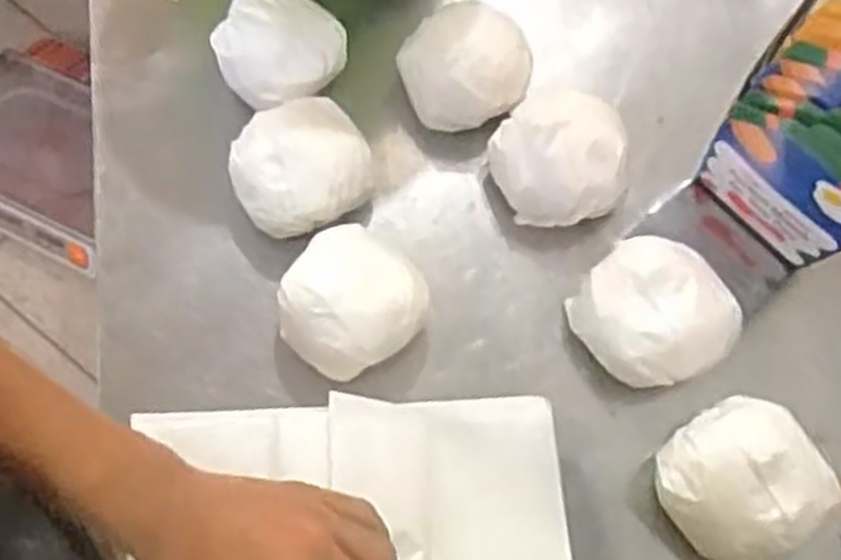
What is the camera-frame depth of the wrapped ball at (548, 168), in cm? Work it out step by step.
Edge pixels: (556, 88), (556, 231)
Real size parallel to the image plane ≈ 9.2 cm
Size in pixels = 231 − 88 = 143 px
Focal length ≈ 940 px
Distance = focal length × real size / size in pixels = 940 × 9.2 / 143 = 60.5 cm
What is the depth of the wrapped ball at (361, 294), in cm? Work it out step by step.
Edge pixels: (397, 250), (307, 366)
Real size parallel to the image plane ≈ 8.7 cm
Size in pixels = √((397 − 307)² + (366 − 250)²) = 147 px
Distance = focal length × real size / size in pixels = 940 × 8.7 / 147 = 55.6 cm
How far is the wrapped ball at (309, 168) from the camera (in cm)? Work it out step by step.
Edge pixels: (228, 168), (373, 168)
Real size parallel to the image plane ≈ 9.1 cm
Size in pixels = 373 − 228 = 145 px
Distance = focal length × real size / size in pixels = 940 × 9.1 / 145 = 59.0 cm
